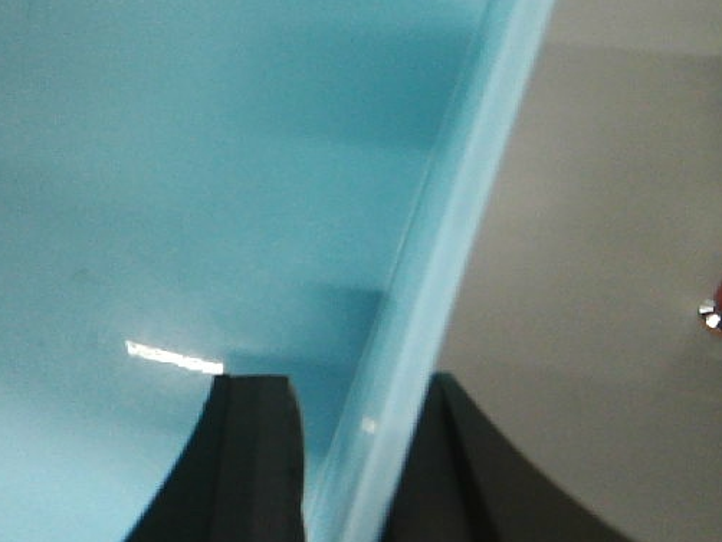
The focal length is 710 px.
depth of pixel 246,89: 19 centimeters.
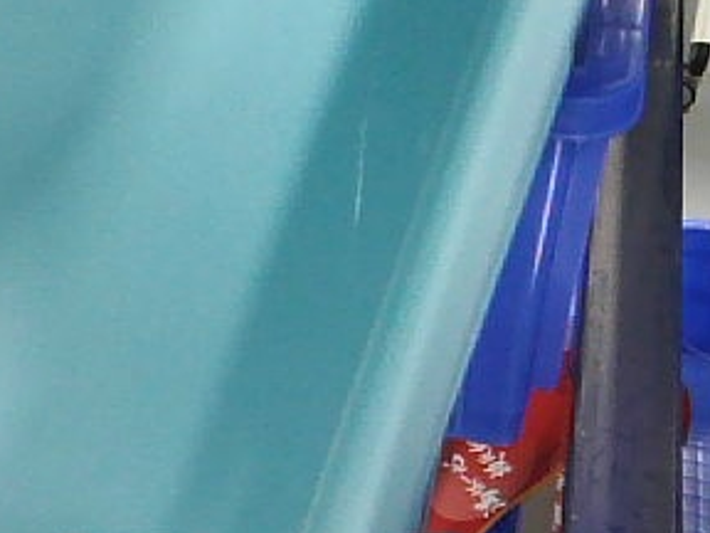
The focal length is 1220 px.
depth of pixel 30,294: 21 centimeters.
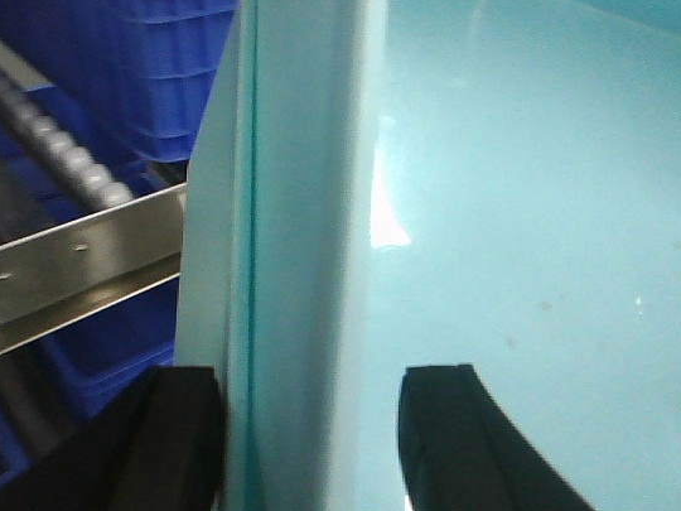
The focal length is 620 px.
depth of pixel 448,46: 21 centimeters.
